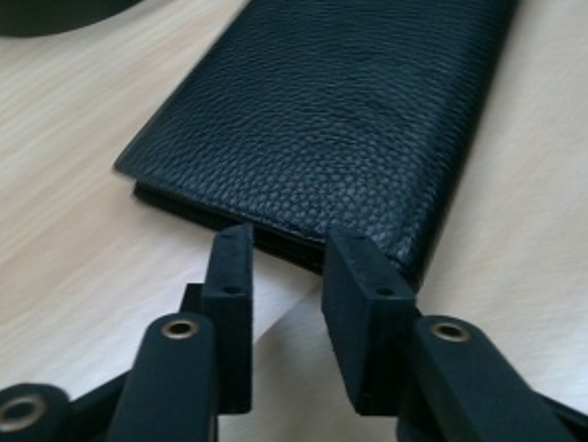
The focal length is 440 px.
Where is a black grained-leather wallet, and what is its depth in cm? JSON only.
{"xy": [308, 137], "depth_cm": 13.8}
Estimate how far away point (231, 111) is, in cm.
14.9
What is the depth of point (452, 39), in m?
0.151
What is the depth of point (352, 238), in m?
0.091
